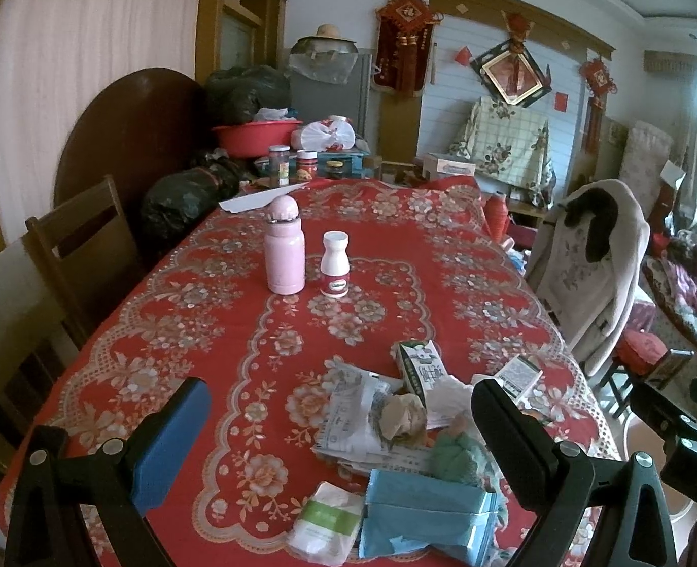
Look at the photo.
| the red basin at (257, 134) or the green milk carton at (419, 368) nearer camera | The green milk carton |
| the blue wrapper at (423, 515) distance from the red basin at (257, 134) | 1.455 metres |
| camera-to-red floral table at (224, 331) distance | 0.449 metres |
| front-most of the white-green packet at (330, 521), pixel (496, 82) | The white-green packet at (330, 521) |
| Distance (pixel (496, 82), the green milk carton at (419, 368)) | 3.020 metres |
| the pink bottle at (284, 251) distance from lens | 0.494 metres |
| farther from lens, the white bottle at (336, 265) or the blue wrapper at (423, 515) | The white bottle |
